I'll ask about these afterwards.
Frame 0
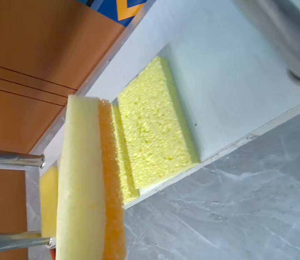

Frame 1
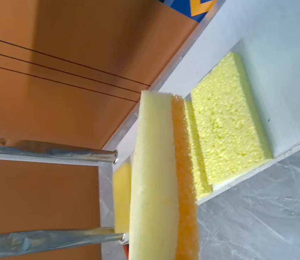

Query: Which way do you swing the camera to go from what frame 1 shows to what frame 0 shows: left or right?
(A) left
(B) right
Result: (B)
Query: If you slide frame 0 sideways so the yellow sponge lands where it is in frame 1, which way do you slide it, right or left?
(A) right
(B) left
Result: (A)
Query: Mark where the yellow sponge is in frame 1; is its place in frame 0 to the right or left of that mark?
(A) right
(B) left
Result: (B)
